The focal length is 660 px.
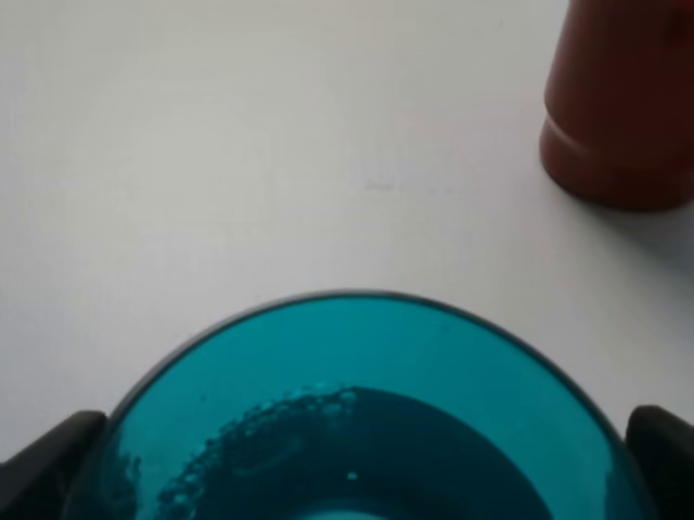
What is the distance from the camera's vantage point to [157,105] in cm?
30.4

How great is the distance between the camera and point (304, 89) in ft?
1.028

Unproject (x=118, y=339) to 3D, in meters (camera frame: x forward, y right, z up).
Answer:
(0.221, -0.077, -0.026)

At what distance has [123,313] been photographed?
22.8 centimetres

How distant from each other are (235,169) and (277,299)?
71 millimetres

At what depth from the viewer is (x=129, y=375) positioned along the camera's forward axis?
0.213 meters

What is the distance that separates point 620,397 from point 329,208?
125mm

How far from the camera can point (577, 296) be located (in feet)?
0.769

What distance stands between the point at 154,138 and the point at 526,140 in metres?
0.162

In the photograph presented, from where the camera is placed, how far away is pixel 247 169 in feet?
0.907

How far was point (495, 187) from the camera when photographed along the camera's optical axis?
0.270 m

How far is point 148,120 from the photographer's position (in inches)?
11.68

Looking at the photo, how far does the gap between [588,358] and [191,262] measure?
142mm

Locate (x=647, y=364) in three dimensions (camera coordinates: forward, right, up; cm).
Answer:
(21.7, 9.7, -3.4)

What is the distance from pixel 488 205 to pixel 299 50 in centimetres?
13.6

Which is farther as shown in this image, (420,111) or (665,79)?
(420,111)

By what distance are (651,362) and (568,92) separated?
0.100 metres

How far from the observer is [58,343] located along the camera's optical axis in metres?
0.220

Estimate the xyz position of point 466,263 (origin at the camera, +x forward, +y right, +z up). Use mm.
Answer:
(244, 43, -1)

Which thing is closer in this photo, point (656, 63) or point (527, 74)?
point (656, 63)
